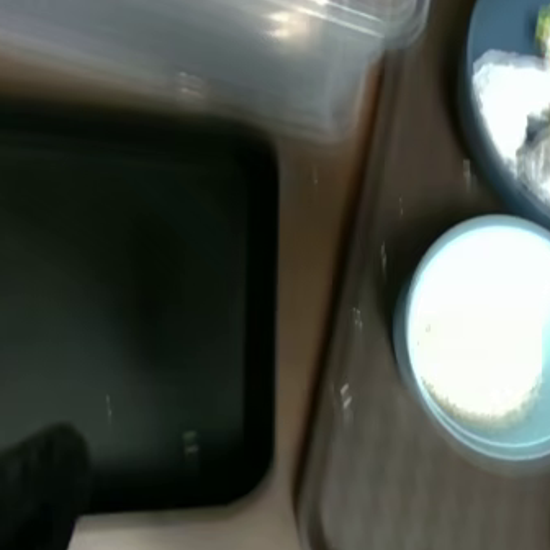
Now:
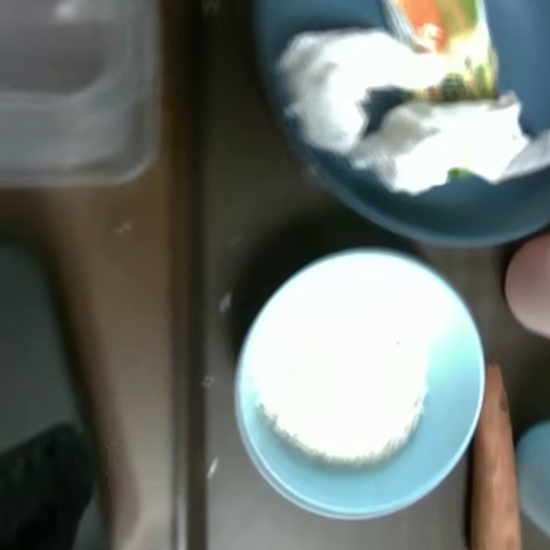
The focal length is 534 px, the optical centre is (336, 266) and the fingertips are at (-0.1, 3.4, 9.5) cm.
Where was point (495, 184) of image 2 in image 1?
out of view
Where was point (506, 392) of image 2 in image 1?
out of view
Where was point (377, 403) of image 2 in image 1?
[500, 375]
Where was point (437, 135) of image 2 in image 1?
out of view
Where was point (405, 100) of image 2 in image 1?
out of view
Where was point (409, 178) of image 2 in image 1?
out of view
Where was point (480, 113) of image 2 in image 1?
out of view
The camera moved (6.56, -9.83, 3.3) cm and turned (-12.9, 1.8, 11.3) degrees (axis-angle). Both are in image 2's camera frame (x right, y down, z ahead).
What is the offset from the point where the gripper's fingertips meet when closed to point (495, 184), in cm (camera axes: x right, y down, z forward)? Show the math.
Match in image 1: out of view, so can't triangulate
Depth ≈ 29.9 cm
Right of the camera = (x − centre x) × depth / focal length = (495 − 336) × 29.9 / 534 = 8.9 cm
Down from the camera = (y − centre y) × depth / focal length = (184 − 266) × 29.9 / 534 = -4.6 cm
Offset = (right, down, depth) − fingertips = (8.9, -4.6, 29.9) − (-0.1, 3.4, 9.5) = (9.0, -8.0, 20.4) cm
Between the fingers? no
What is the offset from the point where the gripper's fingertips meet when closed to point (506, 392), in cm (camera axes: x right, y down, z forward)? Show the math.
Match in image 1: out of view, so can't triangulate
Depth ≈ 31.1 cm
Right of the camera = (x − centre x) × depth / focal length = (506 − 336) × 31.1 / 534 = 9.9 cm
Down from the camera = (y − centre y) × depth / focal length = (392 − 266) × 31.1 / 534 = 7.3 cm
Offset = (right, down, depth) − fingertips = (9.9, 7.3, 31.1) − (-0.1, 3.4, 9.5) = (10.0, 3.9, 21.6) cm
Between the fingers? no
